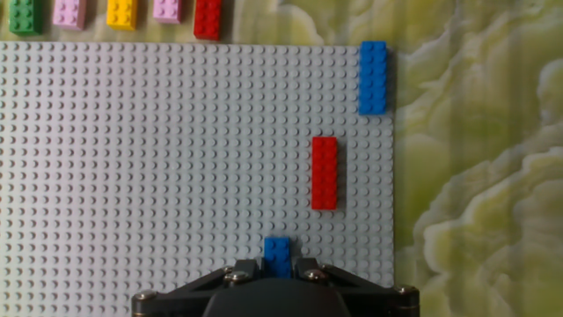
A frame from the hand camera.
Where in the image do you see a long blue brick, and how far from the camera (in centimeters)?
(372,78), 26 centimetres
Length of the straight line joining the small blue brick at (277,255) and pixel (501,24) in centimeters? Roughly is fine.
~22 centimetres.
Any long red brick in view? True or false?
True.
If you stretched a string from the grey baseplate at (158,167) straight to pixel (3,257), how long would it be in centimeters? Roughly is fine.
~12 centimetres.
